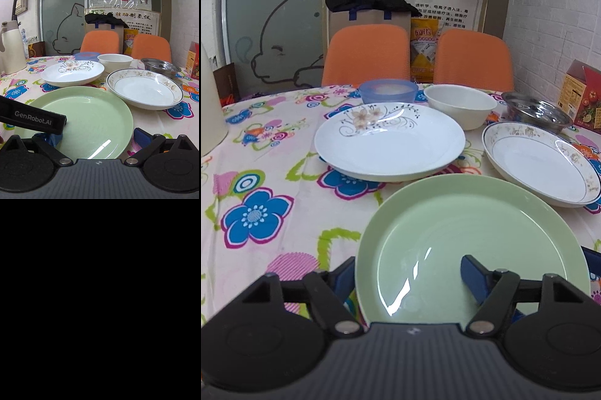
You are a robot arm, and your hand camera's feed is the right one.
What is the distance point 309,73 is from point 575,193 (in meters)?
1.596

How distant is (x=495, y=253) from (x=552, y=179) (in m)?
0.176

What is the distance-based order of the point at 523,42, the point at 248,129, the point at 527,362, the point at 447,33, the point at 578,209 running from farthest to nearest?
the point at 523,42 > the point at 447,33 > the point at 248,129 > the point at 578,209 > the point at 527,362

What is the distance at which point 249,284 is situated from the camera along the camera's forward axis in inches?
6.05

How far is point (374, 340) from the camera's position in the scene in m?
0.054

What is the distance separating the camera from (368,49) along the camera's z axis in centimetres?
78.4

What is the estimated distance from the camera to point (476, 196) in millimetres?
196

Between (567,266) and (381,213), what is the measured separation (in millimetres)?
158

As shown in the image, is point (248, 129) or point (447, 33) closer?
point (248, 129)

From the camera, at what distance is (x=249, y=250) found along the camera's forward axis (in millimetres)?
177

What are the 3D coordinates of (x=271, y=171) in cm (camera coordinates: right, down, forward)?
(-16.7, -3.7, 26.0)

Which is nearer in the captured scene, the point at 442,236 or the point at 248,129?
the point at 442,236

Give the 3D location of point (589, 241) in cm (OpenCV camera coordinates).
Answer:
(20.7, 4.5, 18.7)

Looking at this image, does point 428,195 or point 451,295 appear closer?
point 451,295

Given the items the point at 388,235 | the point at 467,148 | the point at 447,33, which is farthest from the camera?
the point at 447,33

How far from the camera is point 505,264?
0.520 feet

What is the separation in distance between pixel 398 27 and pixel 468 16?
0.645 meters

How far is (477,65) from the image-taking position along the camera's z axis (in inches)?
32.81

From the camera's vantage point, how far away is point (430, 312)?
13.6 centimetres

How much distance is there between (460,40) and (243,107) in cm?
86.0

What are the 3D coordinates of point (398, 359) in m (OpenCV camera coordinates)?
(-0.001, 0.039, 0.047)

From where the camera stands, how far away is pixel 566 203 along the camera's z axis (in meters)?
0.190

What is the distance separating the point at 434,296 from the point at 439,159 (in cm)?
15.6
